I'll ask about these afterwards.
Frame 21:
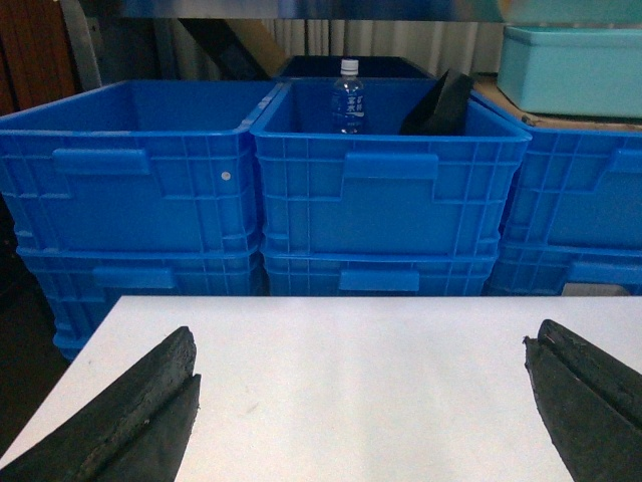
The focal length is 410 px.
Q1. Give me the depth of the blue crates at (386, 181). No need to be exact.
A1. About 47 cm.

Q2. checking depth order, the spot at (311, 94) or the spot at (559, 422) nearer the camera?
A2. The closer one is the spot at (559, 422).

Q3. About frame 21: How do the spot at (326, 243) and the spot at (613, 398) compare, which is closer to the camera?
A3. Looks like the spot at (613, 398).

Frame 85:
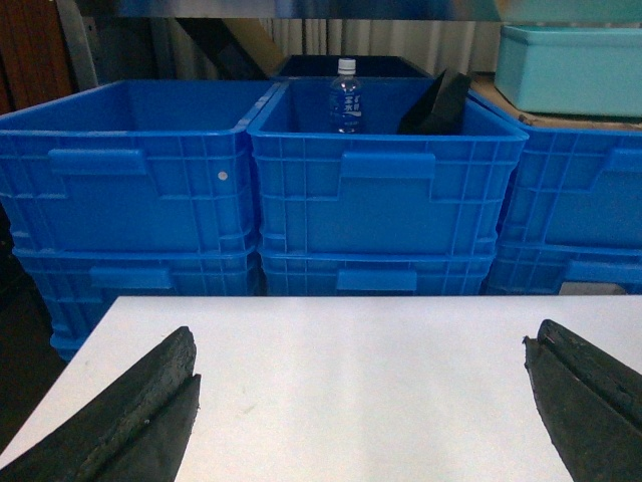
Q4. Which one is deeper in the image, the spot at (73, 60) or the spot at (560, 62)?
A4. The spot at (73, 60) is the more distant one.

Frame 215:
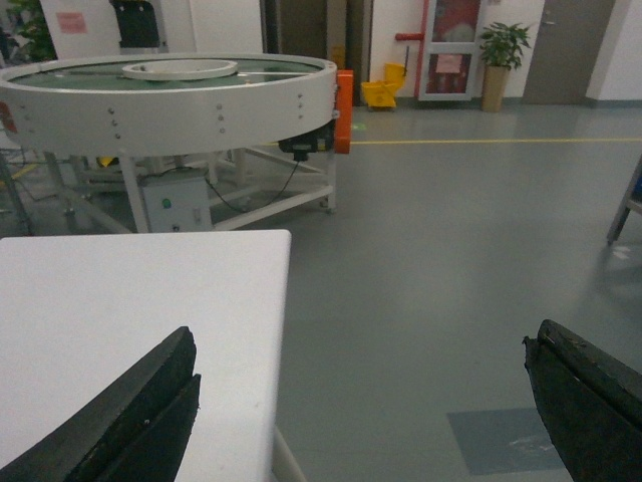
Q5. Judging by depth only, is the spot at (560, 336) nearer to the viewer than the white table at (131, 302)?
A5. yes

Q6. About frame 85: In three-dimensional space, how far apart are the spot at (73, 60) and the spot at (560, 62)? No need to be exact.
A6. My estimate is 79 cm.

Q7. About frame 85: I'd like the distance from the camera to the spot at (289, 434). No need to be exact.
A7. The depth is 36 cm.

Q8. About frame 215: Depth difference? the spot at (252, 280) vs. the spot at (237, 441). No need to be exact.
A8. The spot at (252, 280) sits 21 cm further back.

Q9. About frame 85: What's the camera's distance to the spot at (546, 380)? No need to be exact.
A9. About 10 cm from the camera.

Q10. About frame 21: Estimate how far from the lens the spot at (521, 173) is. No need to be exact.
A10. 52 cm.

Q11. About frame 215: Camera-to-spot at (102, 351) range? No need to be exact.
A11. It's about 45 cm away.

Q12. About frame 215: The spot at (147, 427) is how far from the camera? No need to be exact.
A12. About 8 cm from the camera.

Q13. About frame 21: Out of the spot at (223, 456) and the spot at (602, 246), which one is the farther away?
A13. The spot at (602, 246).

